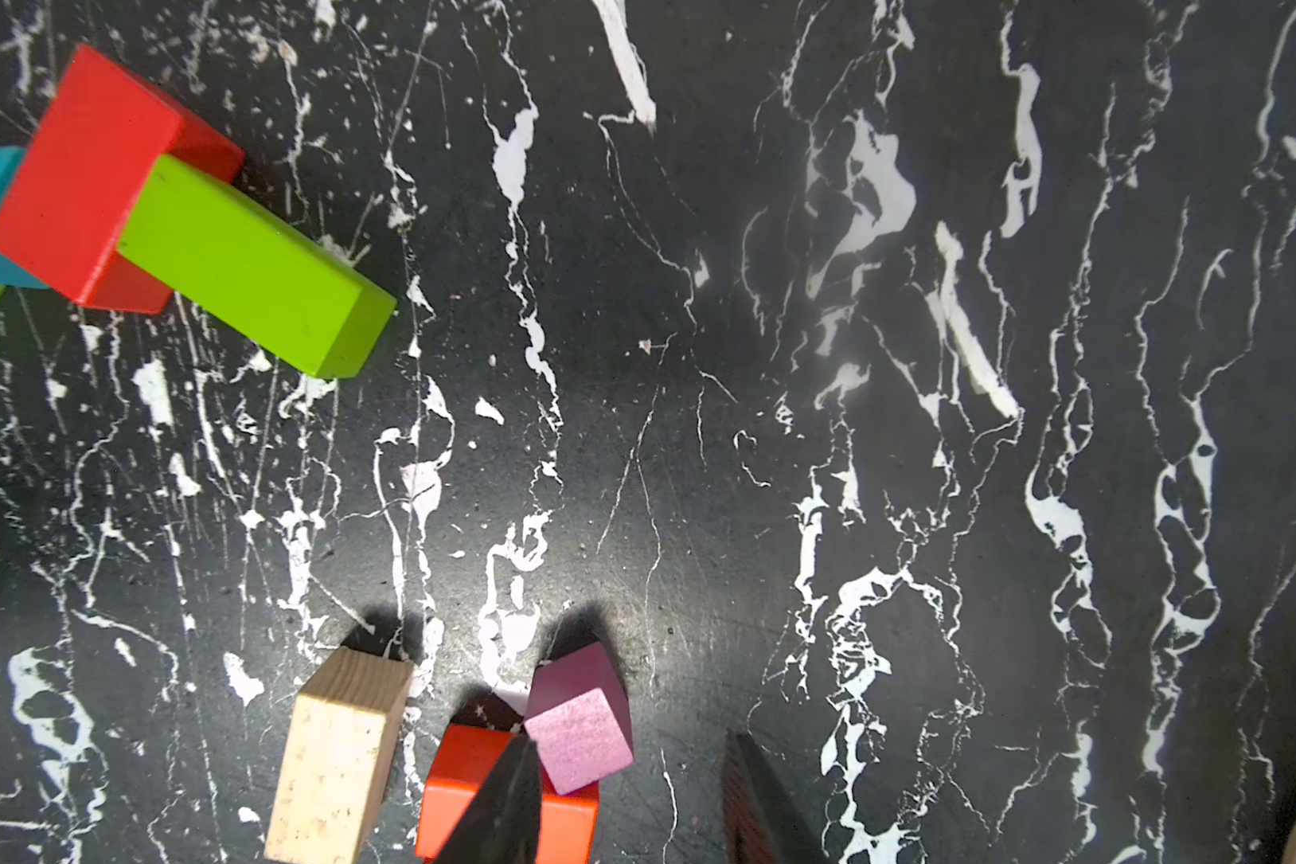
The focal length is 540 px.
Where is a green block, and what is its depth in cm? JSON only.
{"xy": [204, 238], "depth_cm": 14.8}
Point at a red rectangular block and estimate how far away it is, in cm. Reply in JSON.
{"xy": [113, 122], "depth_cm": 14.4}
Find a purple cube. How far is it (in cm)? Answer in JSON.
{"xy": [580, 709], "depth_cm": 17.9}
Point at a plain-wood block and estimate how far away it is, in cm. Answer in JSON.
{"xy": [347, 713], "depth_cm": 17.5}
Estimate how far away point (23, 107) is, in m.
0.17
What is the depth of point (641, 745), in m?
0.22
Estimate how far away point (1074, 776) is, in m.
0.23
